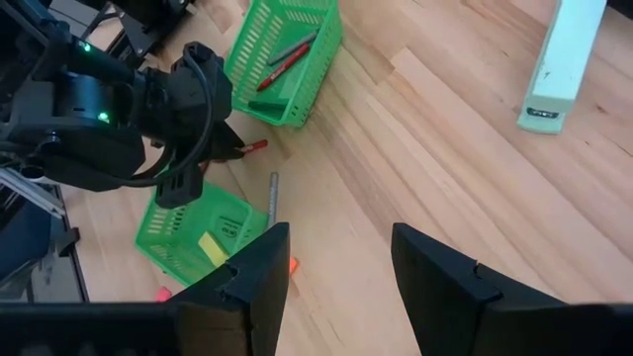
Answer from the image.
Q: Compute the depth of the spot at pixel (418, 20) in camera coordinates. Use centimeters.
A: 34 centimeters
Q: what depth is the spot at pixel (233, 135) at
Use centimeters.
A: 40 centimeters
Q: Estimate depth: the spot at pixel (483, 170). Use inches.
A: 11 inches
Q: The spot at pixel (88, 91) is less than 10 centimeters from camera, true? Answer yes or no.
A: no
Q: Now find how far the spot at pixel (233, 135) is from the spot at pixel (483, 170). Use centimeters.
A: 28 centimeters
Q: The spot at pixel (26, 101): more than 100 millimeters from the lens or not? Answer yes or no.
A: yes
